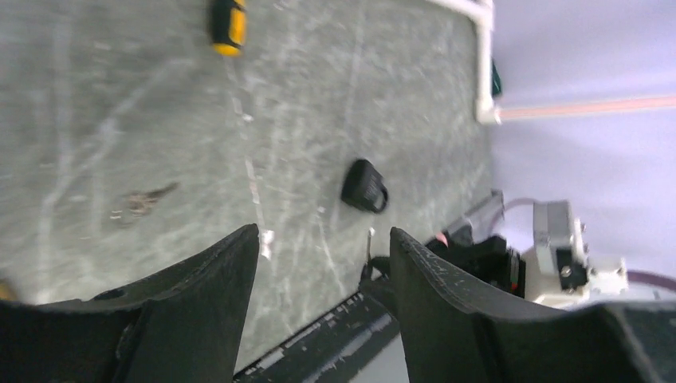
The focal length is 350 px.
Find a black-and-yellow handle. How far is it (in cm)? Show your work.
Position in the image: (229, 15)
Edges: (210, 28), (245, 28)
Size in pixels = 245 - 210 = 35 px
True size ≈ 3.0 cm
Depth = focal length · true size / size in pixels = 350 · 3.0 / 35 = 30.0 cm
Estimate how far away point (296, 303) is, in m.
0.408
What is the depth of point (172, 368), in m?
0.074
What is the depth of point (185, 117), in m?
0.300
